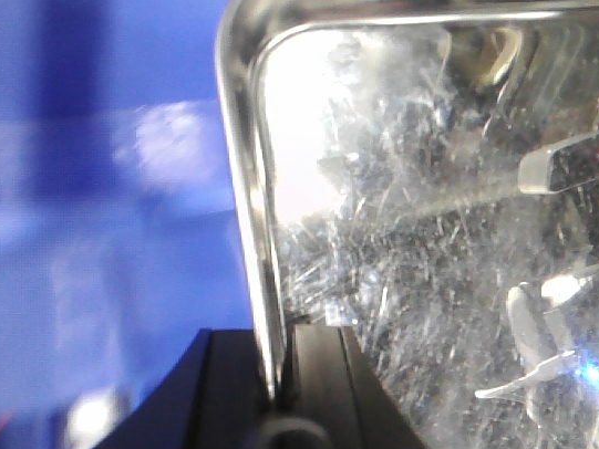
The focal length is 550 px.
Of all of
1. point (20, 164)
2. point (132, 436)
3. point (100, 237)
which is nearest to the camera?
point (132, 436)

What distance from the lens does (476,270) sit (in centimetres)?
16.3

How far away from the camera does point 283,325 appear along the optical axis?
0.125 m

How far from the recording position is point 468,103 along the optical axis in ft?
0.553

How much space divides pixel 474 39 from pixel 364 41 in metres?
0.036

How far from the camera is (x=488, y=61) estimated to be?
0.557ft

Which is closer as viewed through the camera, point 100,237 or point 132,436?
point 132,436

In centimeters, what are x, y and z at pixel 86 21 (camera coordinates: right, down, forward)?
(-17.0, -16.3, 42.7)

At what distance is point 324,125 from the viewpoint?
0.152 metres

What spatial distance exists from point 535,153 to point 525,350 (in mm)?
60

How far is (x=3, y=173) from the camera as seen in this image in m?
0.465

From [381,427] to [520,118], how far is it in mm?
129

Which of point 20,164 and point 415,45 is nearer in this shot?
point 415,45

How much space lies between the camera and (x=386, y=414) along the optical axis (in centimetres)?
8.0

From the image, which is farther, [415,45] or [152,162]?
[152,162]

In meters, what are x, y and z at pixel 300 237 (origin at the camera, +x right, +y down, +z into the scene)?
(0.000, 0.003, 0.147)

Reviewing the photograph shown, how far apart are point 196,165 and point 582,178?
375mm

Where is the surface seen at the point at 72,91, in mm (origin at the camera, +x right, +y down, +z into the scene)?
(-203, -120, 479)

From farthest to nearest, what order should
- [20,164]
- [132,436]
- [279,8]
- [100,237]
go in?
[20,164]
[100,237]
[279,8]
[132,436]

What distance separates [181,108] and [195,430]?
1.557ft

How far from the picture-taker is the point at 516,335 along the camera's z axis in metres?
0.167

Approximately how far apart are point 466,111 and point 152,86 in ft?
1.283

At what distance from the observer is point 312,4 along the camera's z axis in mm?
146
